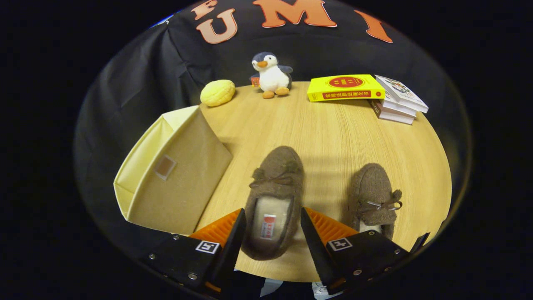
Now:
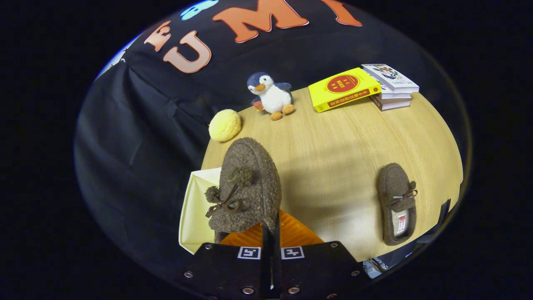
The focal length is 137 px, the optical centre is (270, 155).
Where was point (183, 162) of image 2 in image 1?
hidden
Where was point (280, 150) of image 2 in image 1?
[254, 125]
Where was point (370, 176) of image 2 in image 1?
[344, 176]
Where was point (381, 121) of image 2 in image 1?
[374, 126]
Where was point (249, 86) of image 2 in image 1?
[253, 61]
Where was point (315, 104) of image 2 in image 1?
[309, 92]
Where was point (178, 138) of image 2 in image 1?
[173, 100]
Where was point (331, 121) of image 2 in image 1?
[319, 112]
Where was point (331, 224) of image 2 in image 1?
hidden
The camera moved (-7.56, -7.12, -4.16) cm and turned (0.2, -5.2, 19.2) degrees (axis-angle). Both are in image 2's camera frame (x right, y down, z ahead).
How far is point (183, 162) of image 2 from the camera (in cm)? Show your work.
Same point in image 1: hidden, so can't triangulate
Estimated depth ≈ 88.2 cm
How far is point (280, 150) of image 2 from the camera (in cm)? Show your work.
Same point in image 1: (254, 125)
Lens distortion: too large to triangulate
Estimated depth ≈ 45.5 cm
